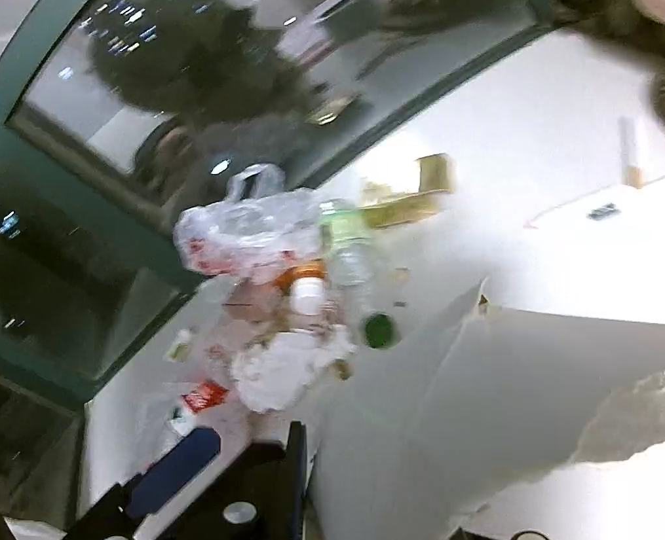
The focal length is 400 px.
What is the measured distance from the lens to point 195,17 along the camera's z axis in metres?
0.482

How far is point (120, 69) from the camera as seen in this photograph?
49.6 centimetres

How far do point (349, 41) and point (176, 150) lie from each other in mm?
326

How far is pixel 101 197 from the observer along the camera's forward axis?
1.951ft

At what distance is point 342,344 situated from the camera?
0.416m

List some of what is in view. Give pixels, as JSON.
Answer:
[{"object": "large torn white paper sheet", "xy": [488, 403]}]

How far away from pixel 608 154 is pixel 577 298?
0.624 feet

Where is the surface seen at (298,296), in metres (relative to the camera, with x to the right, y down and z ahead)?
(-0.041, 0.032, 0.488)

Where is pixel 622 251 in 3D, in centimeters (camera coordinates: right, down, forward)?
(25.8, -2.9, 29.1)

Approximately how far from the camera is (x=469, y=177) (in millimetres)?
473

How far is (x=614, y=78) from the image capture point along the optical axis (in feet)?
1.325

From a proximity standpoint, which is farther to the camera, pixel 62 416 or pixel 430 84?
pixel 62 416

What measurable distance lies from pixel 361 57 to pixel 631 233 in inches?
18.46

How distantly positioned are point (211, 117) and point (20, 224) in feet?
1.331

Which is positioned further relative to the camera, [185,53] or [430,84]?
[430,84]

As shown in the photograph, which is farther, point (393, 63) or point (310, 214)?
point (393, 63)

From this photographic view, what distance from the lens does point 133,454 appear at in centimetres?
60.4

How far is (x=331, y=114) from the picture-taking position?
24.94 inches
